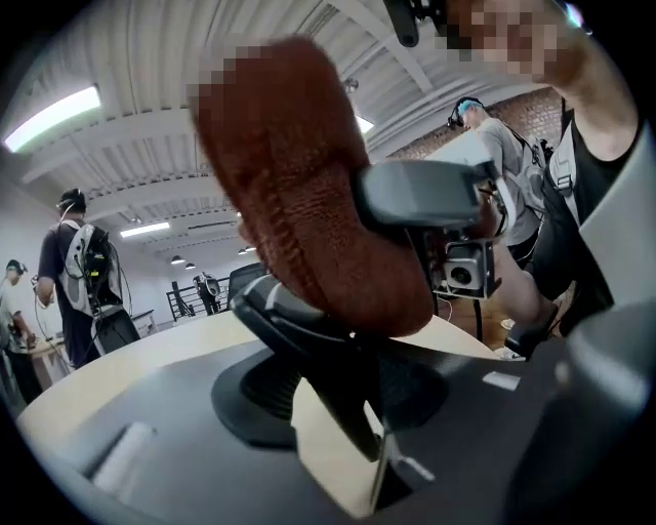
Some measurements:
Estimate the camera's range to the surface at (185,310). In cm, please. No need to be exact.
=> 424 centimetres
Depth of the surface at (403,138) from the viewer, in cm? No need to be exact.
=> 212 centimetres
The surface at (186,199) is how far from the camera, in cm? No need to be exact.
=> 282 centimetres
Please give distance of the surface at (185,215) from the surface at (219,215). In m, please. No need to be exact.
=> 1.04 metres
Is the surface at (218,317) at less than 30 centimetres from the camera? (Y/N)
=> N
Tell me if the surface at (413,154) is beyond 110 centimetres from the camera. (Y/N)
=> Y
